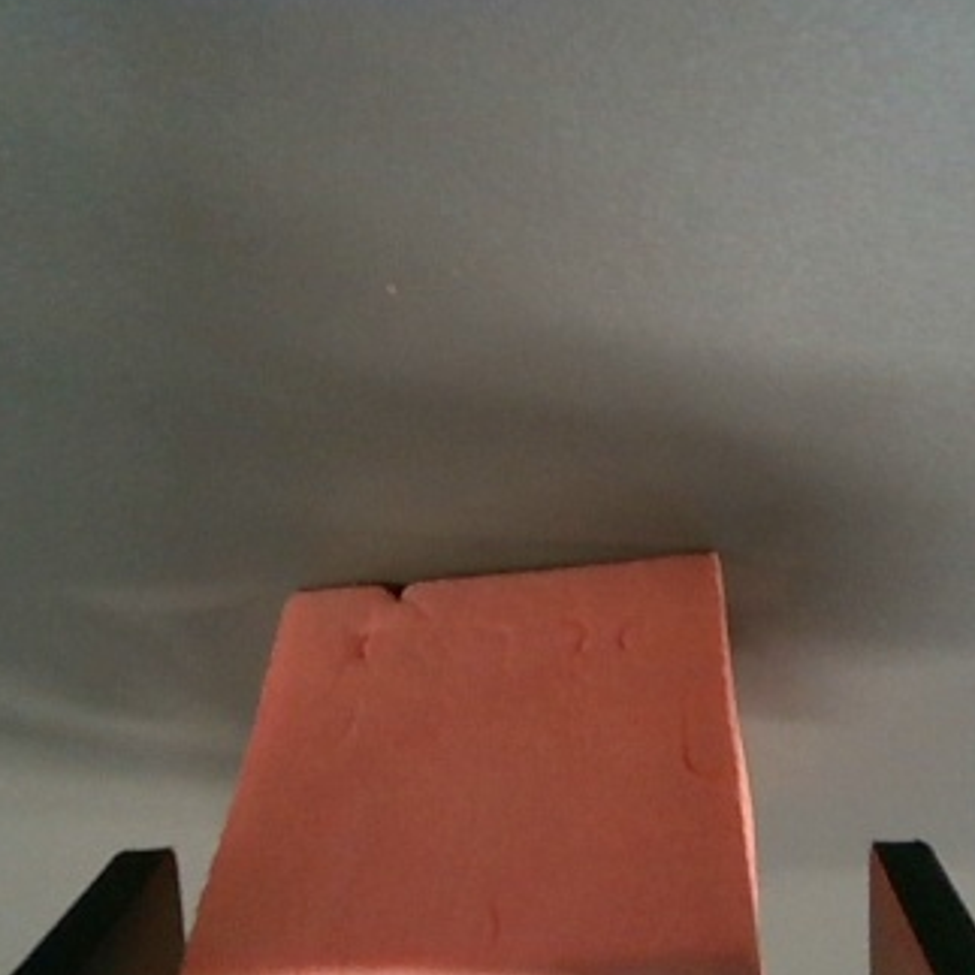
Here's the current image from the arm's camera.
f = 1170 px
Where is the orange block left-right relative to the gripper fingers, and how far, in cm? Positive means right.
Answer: -0.3
